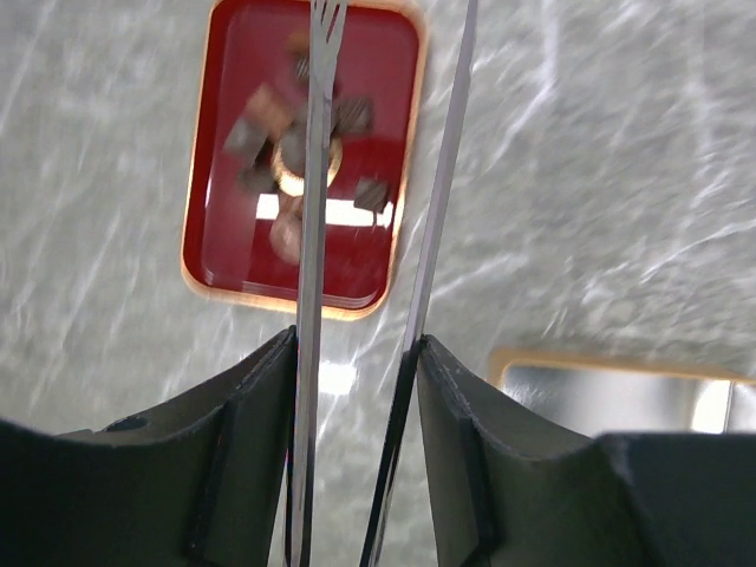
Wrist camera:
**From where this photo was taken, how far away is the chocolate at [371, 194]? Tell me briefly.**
About 14.0 inches.

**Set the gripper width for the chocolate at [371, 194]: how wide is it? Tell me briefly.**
0.9 inches wide.

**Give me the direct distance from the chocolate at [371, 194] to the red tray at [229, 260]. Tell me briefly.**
About 5.1 inches, straight-line.

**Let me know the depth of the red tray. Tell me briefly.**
14.9 inches from the camera.

